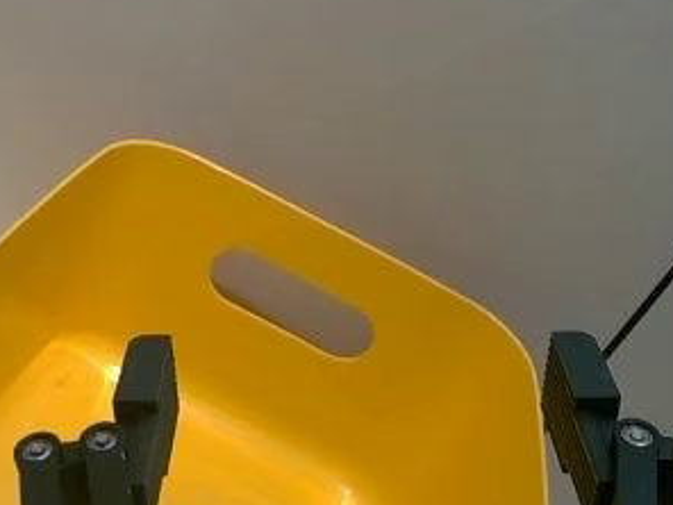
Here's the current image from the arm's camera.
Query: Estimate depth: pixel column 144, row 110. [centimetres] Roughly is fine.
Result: 39 centimetres.
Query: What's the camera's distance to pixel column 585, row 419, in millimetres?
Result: 148 millimetres.
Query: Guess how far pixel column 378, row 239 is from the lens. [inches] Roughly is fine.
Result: 16 inches.
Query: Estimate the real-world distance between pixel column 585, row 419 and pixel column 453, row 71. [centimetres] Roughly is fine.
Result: 24 centimetres.
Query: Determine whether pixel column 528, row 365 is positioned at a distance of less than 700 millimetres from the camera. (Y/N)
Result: Y.
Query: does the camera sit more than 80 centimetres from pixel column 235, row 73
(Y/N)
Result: N.
